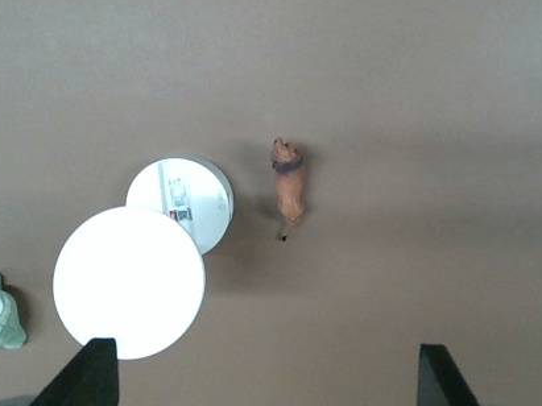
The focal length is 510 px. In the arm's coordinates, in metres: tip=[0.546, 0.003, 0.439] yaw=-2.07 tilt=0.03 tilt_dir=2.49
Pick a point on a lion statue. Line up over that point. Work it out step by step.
Lion statue: pixel (290, 189)
Where the gripper would land: (293, 193)
Error right in the picture ≈ -0.003 m
Error up in the picture ≈ 0.005 m
Picture right, in the arm's axes = (cos(yaw), sin(yaw)) = (cos(-2.07), sin(-2.07)) = (-0.479, -0.878)
Picture up, in the arm's axes = (-sin(yaw), cos(yaw)) = (0.878, -0.479)
Move = error right * picture right + error up * picture up = -0.003 * (-0.479, -0.878) + 0.005 * (0.878, -0.479) = (0.006, 0.000) m
New position = tip + move = (0.546, 0.003) + (0.006, 0.000) = (0.552, 0.003) m
Distance to move = sqrt(0.006^2 + 0.000^2) = 0.006 m
Lined up before the move (within 0.02 m)? 0.006 < 0.02, so yes
